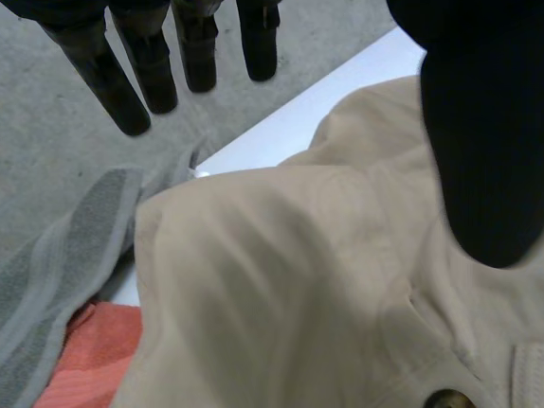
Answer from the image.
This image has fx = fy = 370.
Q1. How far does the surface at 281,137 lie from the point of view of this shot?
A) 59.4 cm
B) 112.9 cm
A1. A

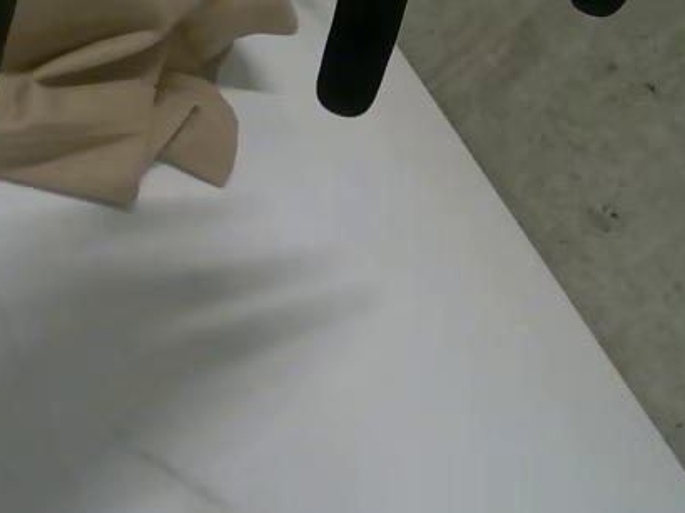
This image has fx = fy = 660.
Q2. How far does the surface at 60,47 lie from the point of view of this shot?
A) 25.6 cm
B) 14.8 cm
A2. A

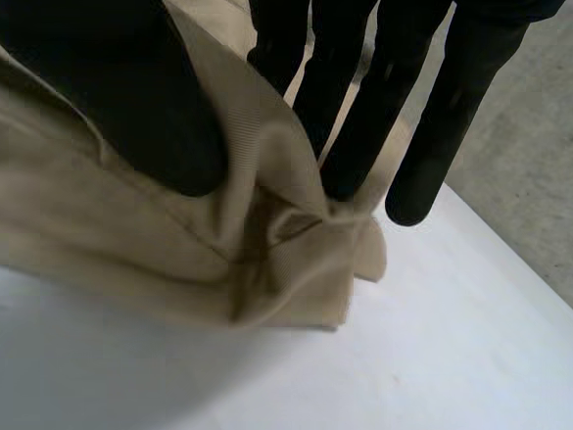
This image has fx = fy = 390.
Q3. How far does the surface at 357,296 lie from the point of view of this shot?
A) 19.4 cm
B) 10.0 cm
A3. A

